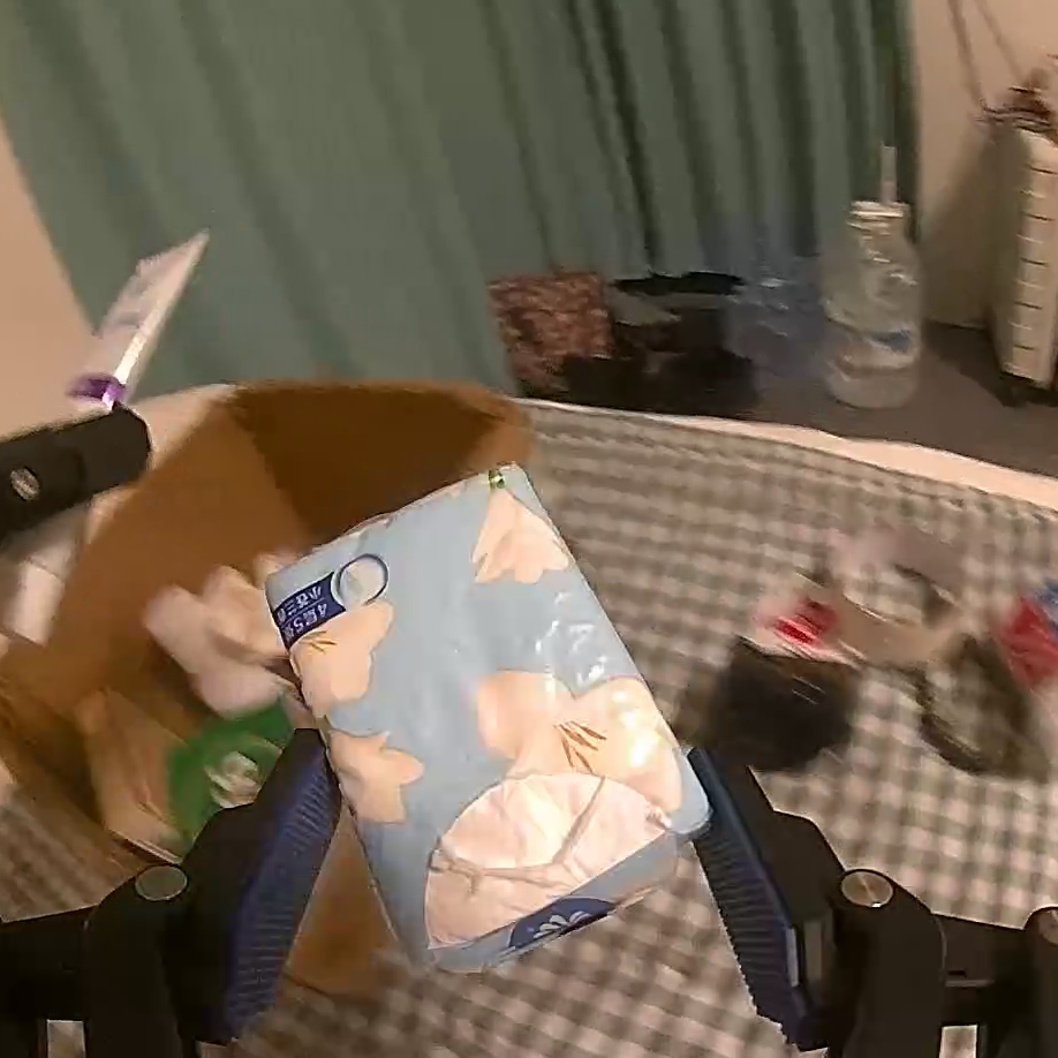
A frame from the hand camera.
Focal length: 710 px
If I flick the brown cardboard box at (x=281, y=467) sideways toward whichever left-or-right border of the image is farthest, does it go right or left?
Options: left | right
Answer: right
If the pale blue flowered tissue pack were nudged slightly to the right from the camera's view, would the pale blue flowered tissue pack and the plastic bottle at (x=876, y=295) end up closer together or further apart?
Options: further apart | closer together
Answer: closer together
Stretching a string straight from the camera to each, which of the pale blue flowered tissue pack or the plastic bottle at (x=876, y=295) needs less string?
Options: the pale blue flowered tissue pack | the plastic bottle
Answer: the pale blue flowered tissue pack
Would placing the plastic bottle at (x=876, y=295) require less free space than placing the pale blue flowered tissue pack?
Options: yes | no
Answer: no
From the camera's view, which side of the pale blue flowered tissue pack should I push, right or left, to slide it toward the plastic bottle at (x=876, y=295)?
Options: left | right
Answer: left
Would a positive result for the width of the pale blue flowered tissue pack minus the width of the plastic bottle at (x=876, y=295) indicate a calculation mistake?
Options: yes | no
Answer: yes
